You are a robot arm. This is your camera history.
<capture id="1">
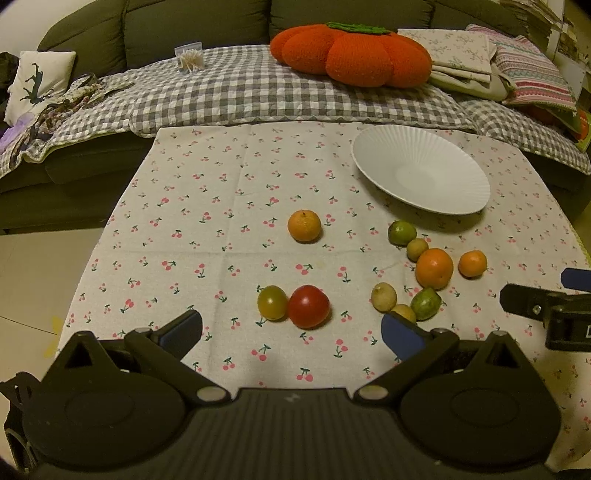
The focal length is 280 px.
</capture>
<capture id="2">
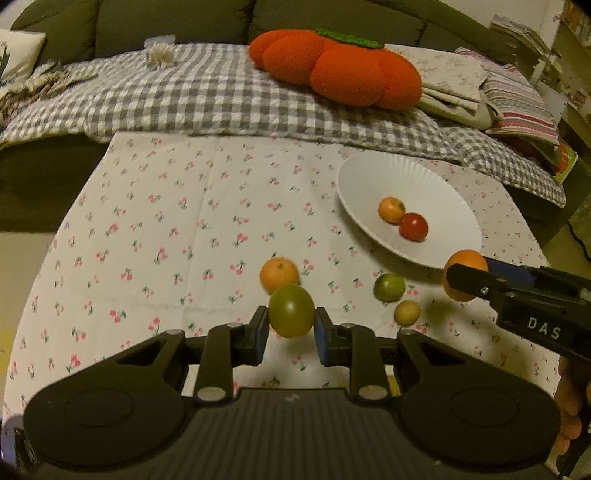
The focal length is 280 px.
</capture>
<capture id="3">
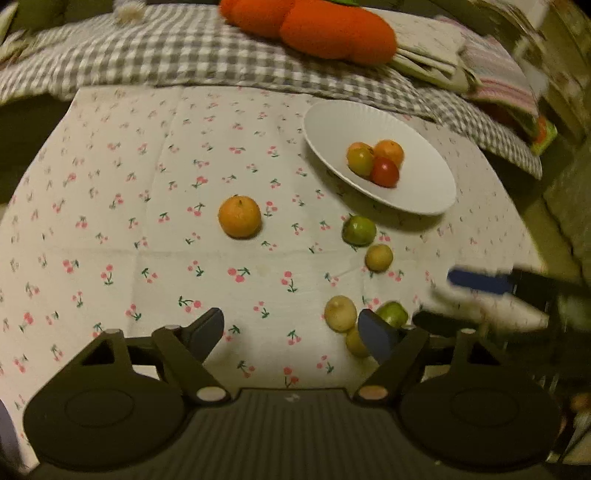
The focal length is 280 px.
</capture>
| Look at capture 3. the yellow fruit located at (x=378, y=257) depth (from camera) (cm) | 24.0 |
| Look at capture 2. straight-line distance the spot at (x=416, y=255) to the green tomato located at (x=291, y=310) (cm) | 20.7 |
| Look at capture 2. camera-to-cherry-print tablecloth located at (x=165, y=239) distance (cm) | 27.4 |
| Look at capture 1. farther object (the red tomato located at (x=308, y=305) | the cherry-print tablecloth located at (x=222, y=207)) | cherry-print tablecloth |
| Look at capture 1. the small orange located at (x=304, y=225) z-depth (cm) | 29.5 |
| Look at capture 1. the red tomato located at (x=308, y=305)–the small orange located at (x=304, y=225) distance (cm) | 9.5 |
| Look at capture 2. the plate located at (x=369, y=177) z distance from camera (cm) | 36.6 |
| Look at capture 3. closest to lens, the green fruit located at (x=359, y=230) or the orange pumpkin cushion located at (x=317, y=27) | green fruit |
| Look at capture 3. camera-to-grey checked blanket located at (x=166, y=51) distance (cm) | 31.7 |
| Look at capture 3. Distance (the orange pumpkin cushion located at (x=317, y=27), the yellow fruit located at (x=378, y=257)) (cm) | 37.1 |
